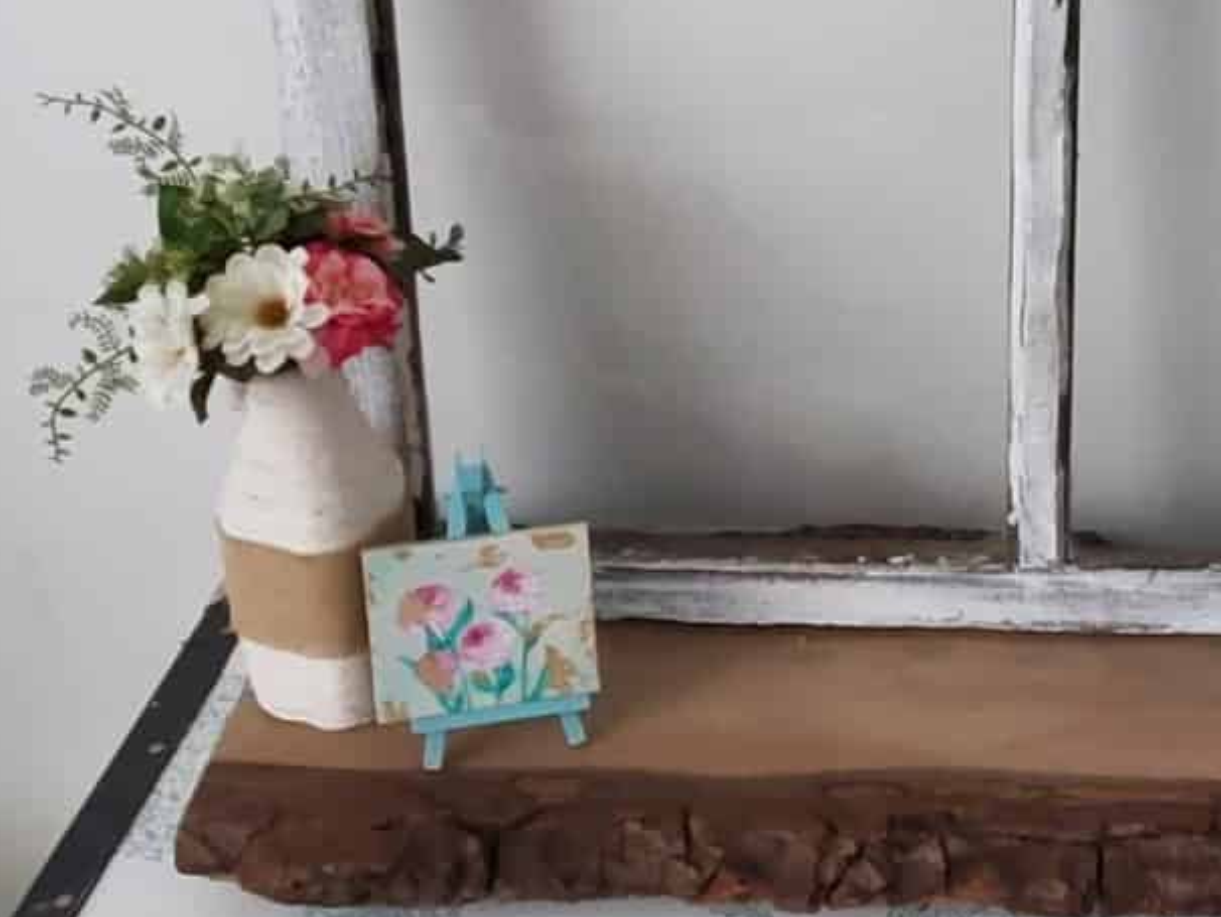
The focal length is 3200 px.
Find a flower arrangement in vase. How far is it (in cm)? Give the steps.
Location: (287, 355)
Edge pixels: (174, 121), (341, 728)
Size in pixels = sqrt((341 - 174)^2 + (728 - 121)^2) = 630 px
Actual size: about 25.0 cm
Depth = focal length * actual size / size in pixels = 3200 * 25.0 / 630 = 127.0 cm
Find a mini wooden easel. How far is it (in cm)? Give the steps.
Location: (492, 520)
Edge pixels: (472, 458), (500, 718)
Size in pixels = sqrt((500 - 472)^2 + (718 - 458)^2) = 262 px
Actual size: about 10.5 cm
Depth = focal length * actual size / size in pixels = 3200 * 10.5 / 262 = 128.2 cm
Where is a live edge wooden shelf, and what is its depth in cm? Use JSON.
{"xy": [958, 784], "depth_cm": 128.2}
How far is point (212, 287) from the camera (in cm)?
123.5
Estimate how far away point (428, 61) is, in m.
1.361
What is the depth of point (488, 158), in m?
1.377
